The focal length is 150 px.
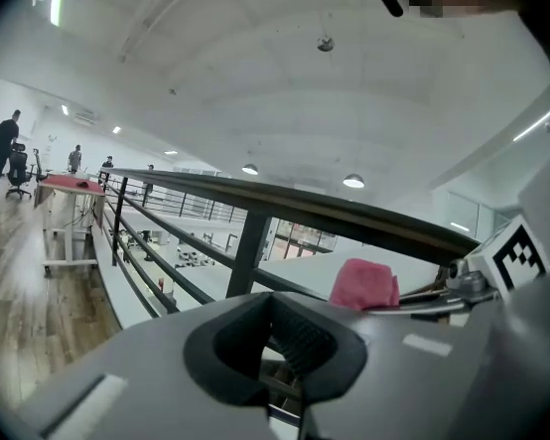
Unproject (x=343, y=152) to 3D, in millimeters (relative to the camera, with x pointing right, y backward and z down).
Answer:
(1913, -3759, -1865)

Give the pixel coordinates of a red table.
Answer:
(69,184)

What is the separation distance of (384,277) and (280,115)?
3.986 metres

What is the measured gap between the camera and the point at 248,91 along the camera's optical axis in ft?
8.579

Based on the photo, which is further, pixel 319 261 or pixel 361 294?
pixel 319 261

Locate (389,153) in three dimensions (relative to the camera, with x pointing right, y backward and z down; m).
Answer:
(2.882, -3.084, -1.666)

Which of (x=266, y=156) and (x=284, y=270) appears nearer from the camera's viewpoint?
(x=284, y=270)

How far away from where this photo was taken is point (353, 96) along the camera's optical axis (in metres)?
2.107

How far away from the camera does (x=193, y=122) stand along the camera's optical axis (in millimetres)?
3303

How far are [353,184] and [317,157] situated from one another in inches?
69.01

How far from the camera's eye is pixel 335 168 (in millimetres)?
4593

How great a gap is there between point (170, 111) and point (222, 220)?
4079 millimetres

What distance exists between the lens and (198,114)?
3257 mm

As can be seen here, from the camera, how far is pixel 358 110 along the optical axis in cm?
236.3

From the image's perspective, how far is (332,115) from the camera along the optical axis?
274.5 cm

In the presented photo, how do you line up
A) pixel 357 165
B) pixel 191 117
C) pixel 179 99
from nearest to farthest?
pixel 179 99, pixel 191 117, pixel 357 165

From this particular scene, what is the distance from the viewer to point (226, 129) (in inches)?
163.98

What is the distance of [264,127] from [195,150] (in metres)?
2.130
